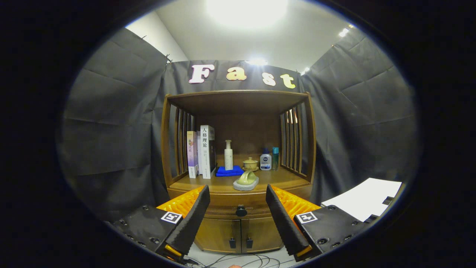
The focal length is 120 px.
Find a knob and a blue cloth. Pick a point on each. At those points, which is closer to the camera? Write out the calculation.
Knob: at (242, 212), depth ≈ 31.5 cm
Blue cloth: at (237, 171), depth ≈ 56.5 cm
Compare the depths: 31.5 < 56.5
Closer: knob
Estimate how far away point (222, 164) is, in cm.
71.0
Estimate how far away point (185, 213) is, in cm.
7.7
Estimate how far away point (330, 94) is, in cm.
95.7
